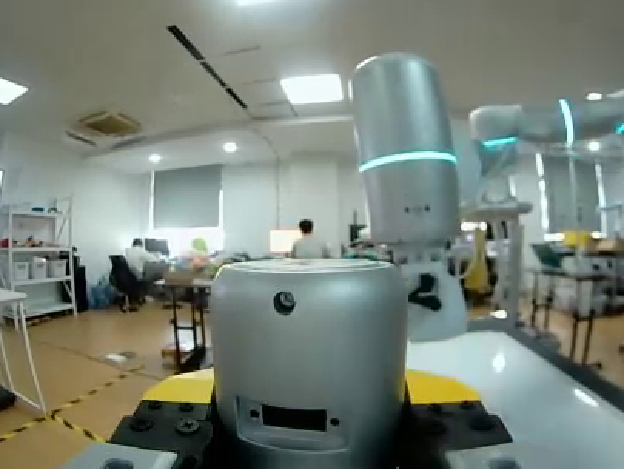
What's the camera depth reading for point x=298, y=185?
5.13 m.
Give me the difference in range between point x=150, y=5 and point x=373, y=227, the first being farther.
1.36 m.
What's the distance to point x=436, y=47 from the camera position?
2.39 m.
